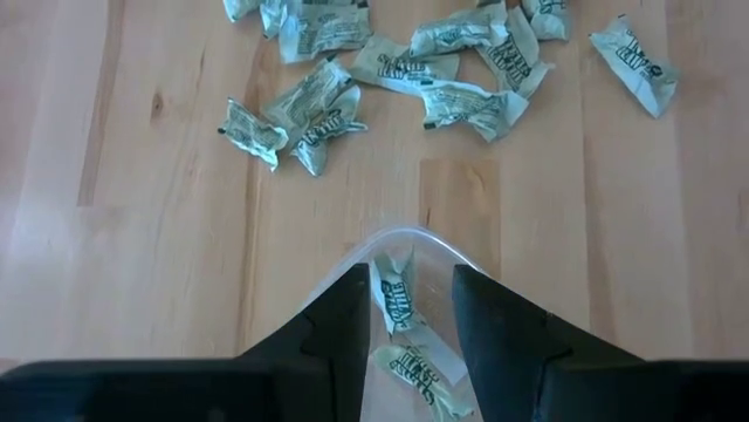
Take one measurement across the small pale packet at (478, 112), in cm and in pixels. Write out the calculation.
Physical size ≈ 5.0 cm
Opposite edges: (424, 103), (517, 119)
Size in pixels = √((517 - 424)² + (119 - 103)²) = 94 px
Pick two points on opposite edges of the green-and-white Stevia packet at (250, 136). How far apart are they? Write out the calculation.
Physical size ≈ 1.9 cm
Opposite edges: (243, 149), (259, 121)
Size in pixels = √((259 - 243)² + (149 - 121)²) = 32 px
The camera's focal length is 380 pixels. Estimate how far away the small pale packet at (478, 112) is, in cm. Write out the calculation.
Distance from the camera = focal length × physical size / size in pixels = 380 × 5.0 / 94 = 20.2 cm
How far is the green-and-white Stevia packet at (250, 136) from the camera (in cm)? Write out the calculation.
Distance from the camera = focal length × physical size / size in pixels = 380 × 1.9 / 32 = 22.6 cm
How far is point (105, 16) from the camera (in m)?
0.26
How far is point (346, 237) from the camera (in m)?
0.21
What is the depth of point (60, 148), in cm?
24.9
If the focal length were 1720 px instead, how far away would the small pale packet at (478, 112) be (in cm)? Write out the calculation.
Distance from the camera = focal length × physical size / size in pixels = 1720 × 5.0 / 94 = 91.5 cm
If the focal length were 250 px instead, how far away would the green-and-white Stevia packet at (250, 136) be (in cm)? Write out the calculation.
Distance from the camera = focal length × physical size / size in pixels = 250 × 1.9 / 32 = 14.8 cm
